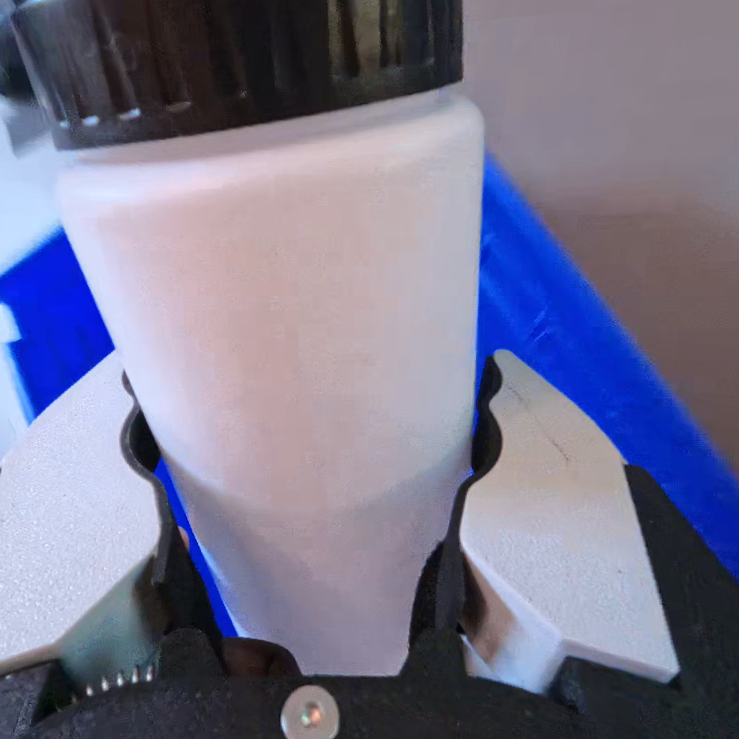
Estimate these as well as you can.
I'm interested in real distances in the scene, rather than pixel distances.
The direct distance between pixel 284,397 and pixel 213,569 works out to 6 cm.
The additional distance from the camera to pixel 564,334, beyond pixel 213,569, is 9 cm.
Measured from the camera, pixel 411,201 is 7 cm away.
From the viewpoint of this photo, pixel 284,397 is 7 cm away.
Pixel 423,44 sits 6 cm from the camera.
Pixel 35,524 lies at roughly 7 cm from the camera.
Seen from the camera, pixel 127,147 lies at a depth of 6 cm.
